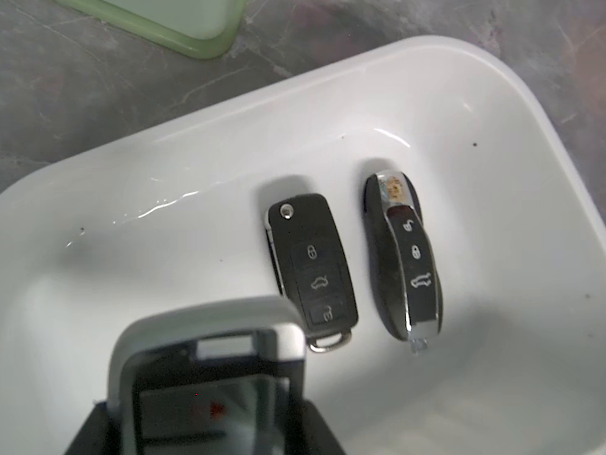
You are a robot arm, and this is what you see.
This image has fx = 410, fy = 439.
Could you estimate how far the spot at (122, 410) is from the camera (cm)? About 7.2 cm from the camera.
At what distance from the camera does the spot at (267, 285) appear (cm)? 20.8 cm, roughly.
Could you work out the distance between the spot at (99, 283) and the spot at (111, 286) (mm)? Roughly 6 mm.
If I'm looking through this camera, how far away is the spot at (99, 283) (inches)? It's 7.0 in away.
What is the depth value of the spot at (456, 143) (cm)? Looks like 23.0 cm.
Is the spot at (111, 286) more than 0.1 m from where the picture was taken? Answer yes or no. yes
